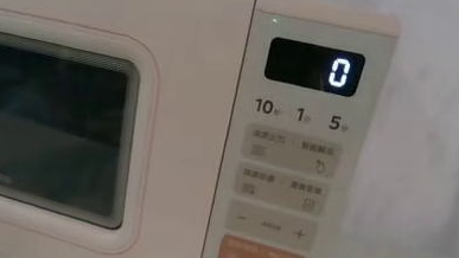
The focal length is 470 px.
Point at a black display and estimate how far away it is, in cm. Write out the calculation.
Location: (306, 65)
Endpoints: (268, 57), (359, 76)
Size in pixels = sqrt((359 - 268)^2 + (76 - 57)^2) = 93 px
Real size: about 5.1 cm
Distance = focal length * real size / size in pixels = 470 * 5.1 / 93 = 25.8 cm
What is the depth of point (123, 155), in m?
0.32
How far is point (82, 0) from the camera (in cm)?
28.3
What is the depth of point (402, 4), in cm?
53.4
